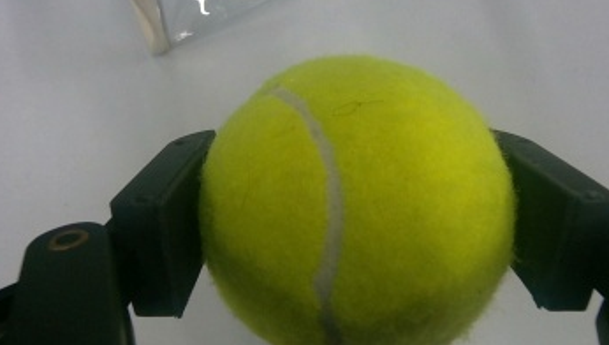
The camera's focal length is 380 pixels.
From this vantage point, how far off is the spot at pixel (412, 124)? Report lengths in millimetres. No need to be exact.
Answer: Close to 70 mm.
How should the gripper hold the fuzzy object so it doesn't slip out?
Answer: Grip it firmly around its middle
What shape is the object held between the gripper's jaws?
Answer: Round, like a sphere
i need the depth for the ball seen at (356, 212)
Report lengths in millimetres. No need to be exact.
Answer: I'd say 66 mm.
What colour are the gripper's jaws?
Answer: Black
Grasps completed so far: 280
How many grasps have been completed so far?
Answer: So far, 280 grasps have been completed.
